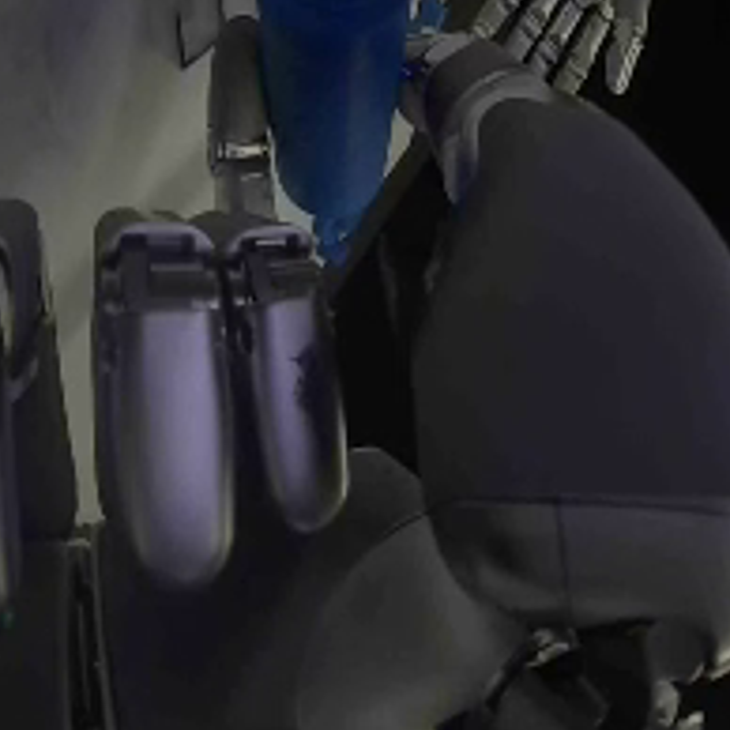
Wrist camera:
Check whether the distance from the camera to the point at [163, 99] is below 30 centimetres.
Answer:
Yes.
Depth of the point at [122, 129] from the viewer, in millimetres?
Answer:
140 millimetres.
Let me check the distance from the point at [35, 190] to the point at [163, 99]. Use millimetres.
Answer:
50 millimetres.
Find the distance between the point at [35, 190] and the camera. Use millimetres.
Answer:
121 millimetres.
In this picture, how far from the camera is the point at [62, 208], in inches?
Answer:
5.3 inches.
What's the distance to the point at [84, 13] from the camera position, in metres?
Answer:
0.102 metres.
